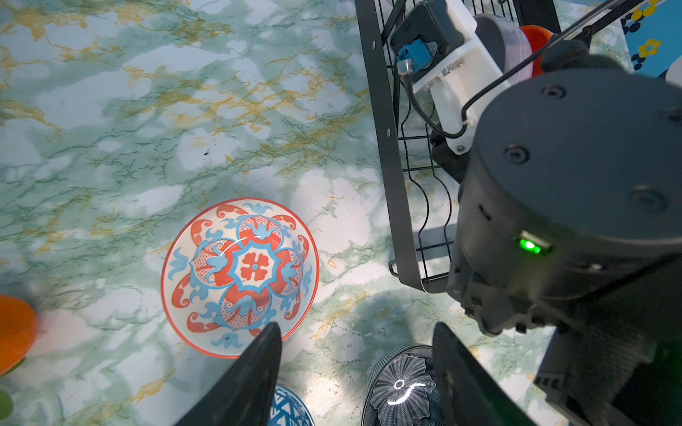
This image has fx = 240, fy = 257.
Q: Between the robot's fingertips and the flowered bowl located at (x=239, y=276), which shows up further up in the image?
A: the flowered bowl located at (x=239, y=276)
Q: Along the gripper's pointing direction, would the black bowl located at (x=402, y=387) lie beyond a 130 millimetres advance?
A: no
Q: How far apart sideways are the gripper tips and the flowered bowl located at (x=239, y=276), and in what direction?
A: left by 115 millimetres
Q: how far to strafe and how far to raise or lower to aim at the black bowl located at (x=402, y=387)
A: right by 56 millimetres, then down by 205 millimetres
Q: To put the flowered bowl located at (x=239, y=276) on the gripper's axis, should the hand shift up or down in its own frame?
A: down
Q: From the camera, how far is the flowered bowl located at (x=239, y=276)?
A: approx. 245 millimetres
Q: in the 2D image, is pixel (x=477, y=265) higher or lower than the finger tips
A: higher
